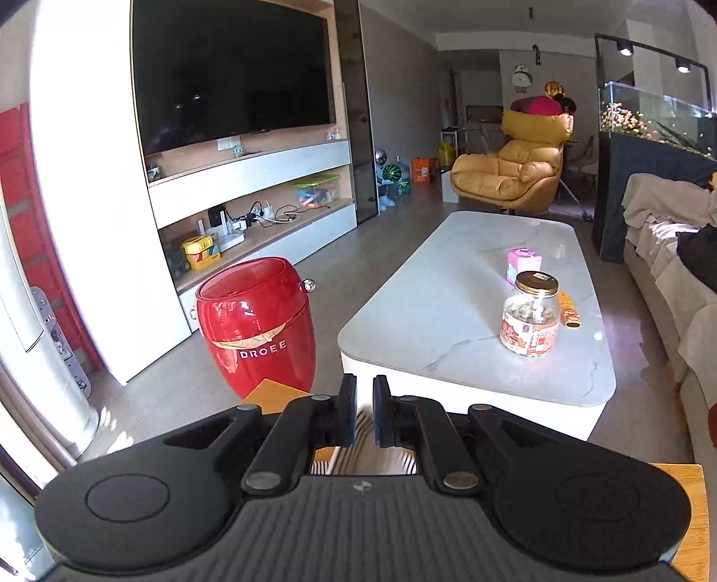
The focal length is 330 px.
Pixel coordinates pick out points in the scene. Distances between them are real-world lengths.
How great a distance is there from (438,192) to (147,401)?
376.9cm

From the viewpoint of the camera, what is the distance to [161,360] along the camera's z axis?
1.417m

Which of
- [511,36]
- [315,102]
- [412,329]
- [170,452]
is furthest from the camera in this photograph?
[511,36]

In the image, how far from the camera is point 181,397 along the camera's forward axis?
3.897ft

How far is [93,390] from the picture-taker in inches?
47.48

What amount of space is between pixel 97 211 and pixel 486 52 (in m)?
5.866

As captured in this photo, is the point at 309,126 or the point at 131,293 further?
the point at 309,126

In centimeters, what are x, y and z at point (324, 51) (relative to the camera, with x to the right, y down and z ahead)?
(-29.7, -197.2, 206.4)

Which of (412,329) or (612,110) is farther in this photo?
(612,110)

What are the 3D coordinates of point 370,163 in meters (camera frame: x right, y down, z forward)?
(0.076, -1.287, 2.898)

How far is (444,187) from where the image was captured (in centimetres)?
340.6

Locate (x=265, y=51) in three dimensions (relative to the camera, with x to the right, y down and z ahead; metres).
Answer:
(-0.627, -1.621, 1.631)

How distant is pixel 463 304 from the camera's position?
2.638 ft

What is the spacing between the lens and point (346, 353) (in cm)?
68.9

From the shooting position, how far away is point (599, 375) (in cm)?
52.1

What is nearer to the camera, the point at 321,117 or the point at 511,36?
the point at 321,117

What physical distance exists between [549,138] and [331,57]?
181.9 cm

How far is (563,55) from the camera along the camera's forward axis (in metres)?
3.556

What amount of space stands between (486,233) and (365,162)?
191.6cm

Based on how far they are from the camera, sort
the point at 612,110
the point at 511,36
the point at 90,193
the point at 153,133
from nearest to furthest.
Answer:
1. the point at 90,193
2. the point at 153,133
3. the point at 612,110
4. the point at 511,36

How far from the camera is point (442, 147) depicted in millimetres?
5263

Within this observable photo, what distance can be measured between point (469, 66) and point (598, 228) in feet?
15.094

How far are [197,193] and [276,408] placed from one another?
1.471m
